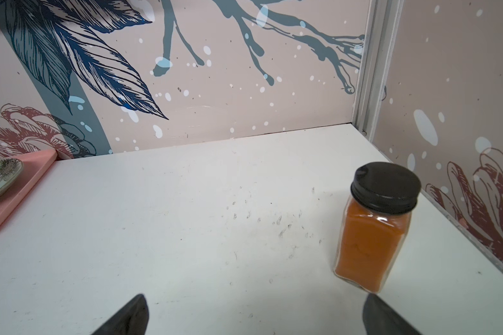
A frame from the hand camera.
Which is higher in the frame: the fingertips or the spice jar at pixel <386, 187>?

The spice jar at pixel <386, 187>.

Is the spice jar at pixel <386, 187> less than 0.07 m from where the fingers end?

No.

